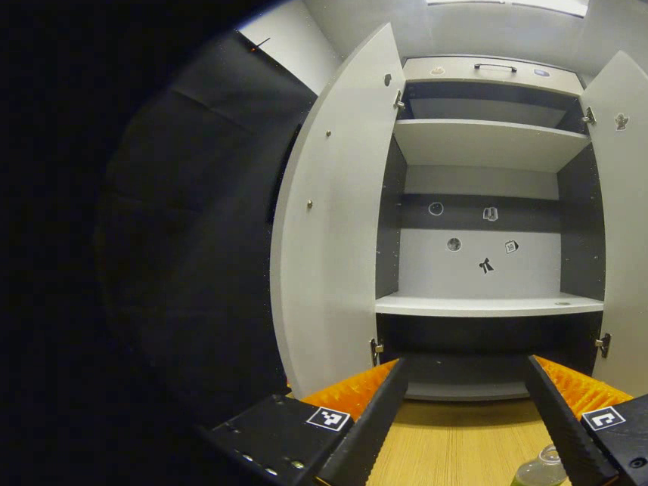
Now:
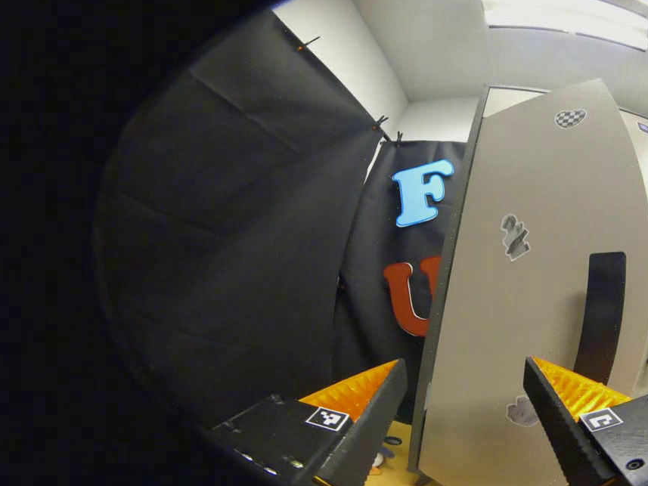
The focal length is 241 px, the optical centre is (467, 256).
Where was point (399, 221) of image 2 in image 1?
hidden
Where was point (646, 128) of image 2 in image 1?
[542, 72]
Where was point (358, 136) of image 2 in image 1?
[301, 110]
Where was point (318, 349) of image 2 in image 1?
hidden
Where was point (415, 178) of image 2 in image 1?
hidden
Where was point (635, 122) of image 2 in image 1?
[531, 69]
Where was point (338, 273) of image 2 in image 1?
hidden
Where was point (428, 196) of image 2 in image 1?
hidden
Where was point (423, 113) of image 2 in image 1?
hidden
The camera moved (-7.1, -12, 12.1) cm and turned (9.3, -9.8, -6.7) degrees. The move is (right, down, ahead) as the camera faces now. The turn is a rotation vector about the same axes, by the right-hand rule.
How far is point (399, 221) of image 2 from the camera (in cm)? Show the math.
In image 1: hidden, so can't triangulate
Depth ~ 91.2 cm
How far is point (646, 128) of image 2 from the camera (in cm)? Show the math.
In image 1: (542, 72)
Lens distortion: too large to triangulate
Depth ~ 36.2 cm
